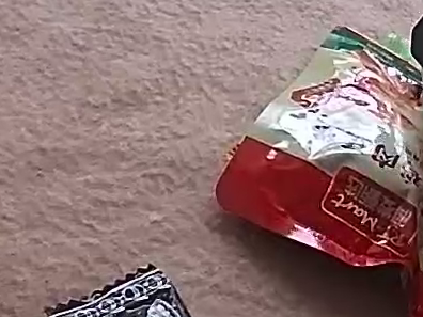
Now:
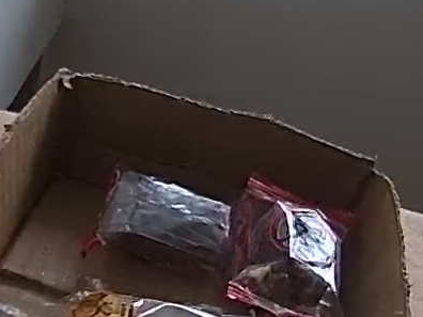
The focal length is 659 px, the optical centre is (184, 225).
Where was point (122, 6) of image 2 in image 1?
out of view
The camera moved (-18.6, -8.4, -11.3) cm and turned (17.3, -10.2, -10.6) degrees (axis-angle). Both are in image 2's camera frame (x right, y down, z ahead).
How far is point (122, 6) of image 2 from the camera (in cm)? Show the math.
Same point in image 1: out of view, so can't triangulate
Depth ~ 77.4 cm
